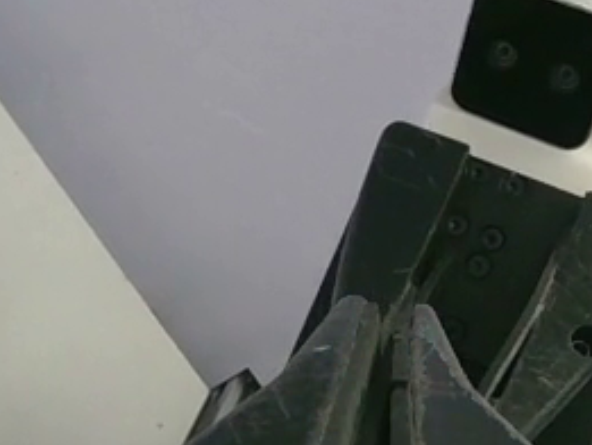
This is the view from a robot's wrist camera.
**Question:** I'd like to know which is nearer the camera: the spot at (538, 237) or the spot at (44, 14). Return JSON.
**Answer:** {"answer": "spot at (538, 237)"}

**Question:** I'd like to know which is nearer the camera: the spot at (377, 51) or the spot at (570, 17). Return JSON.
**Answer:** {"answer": "spot at (570, 17)"}

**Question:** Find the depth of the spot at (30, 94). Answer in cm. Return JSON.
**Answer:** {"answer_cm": 78.3}

